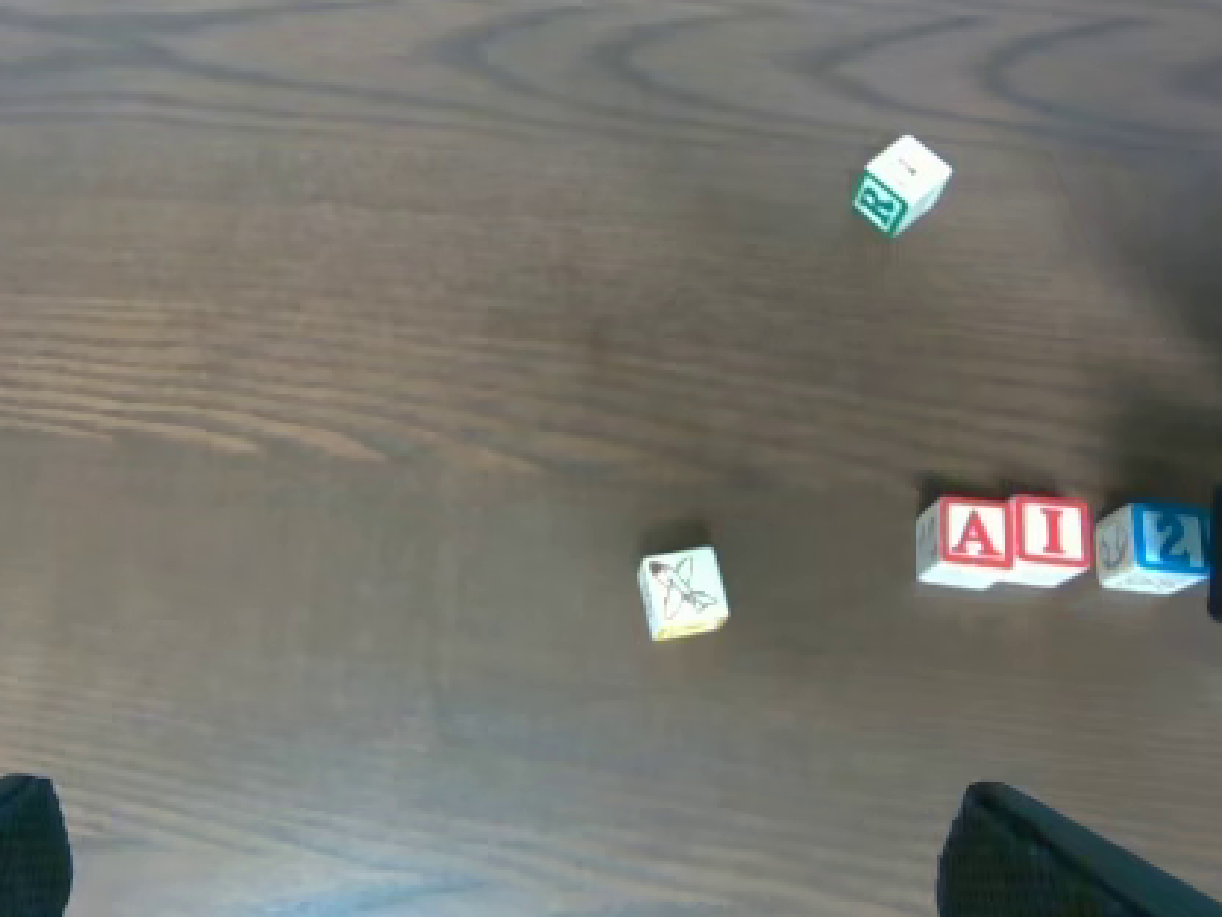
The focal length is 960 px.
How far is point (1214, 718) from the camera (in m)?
0.391
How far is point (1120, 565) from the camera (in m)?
0.391
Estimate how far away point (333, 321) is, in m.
0.486
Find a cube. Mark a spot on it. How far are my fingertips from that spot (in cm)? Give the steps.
Where the fingertips would meet: pixel (485, 829), depth ~ 9.5 cm
Cube: pixel (903, 180), depth ~ 45.5 cm
Ahead = object depth - fingertip depth = 45.5 - 9.5 = 36.0 cm
Right of the fingertips ~ 19.6 cm
Down from the fingertips ~ -18.2 cm
Straight-line distance = sqrt(ahead**2 + right**2 + down**2) = sqrt(36.0**2 + 19.6**2 + (-18.2)**2) = 44.8 cm
